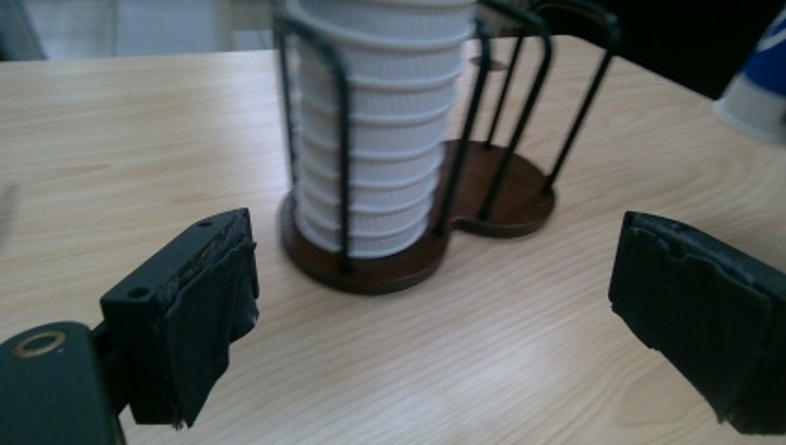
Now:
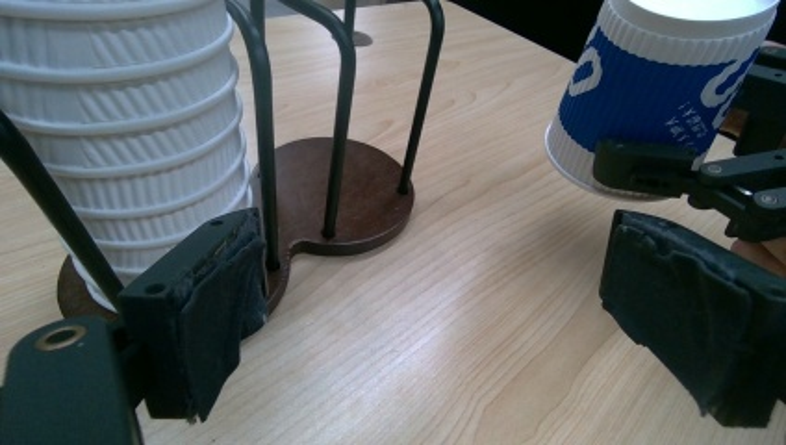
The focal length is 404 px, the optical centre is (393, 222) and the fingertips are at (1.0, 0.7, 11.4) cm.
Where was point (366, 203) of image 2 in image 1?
[513, 196]
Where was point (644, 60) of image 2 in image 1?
out of view
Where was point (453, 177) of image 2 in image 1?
[589, 188]
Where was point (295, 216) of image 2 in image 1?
[458, 196]
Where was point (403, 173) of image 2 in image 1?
[550, 176]
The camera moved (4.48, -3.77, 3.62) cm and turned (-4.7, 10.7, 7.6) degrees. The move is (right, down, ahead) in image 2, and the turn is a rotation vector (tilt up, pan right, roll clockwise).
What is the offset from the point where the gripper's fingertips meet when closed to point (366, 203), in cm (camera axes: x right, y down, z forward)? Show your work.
Match in image 1: (513, 196)
Lens distortion: small
Without the rotation = (513, 196) rotated by (4.7, -10.7, -7.6) degrees = (429, 154)
Disparity in x = 429 − 366 = 63 px
Pixels from centre = 429 − 393 = 36 px
Depth = (focal length × move right − pixels from centre × move ahead) ÷ disparity = (404 × 4.48 − 36 × 3.62) ÷ 63 = (1809.92 − 130.32) ÷ 63 = 1679.6 ÷ 63 = 26.7 cm
Right of the camera = (x − centre x) × depth ÷ focal length = (366 − 393) × 26.7 ÷ 404 = -1.8 cm
Down from the camera = (y − centre y) × depth ÷ focal length = (203 − 222) × 26.7 ÷ 404 = -1.3 cm
Offset = (right, down, depth) − fingertips = (-1.8, -1.3, 26.7) − (1.0, 0.7, 11.4) = (-2.8, -2.0, 15.3) cm
If I closed now, would that point be between the fingertips? no
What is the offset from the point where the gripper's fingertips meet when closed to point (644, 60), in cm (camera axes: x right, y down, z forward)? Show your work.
Match in image 1: out of view, so can't triangulate
Estimated depth ≈ 16.7 cm
Right of the camera ≈ 10.5 cm
Down from the camera ≈ -6.8 cm
Offset = (right, down, depth) − fingertips = (10.5, -6.8, 16.7) − (1.0, 0.7, 11.4) = (9.5, -7.5, 5.3) cm
If I closed now, would that point be between the fingertips? no
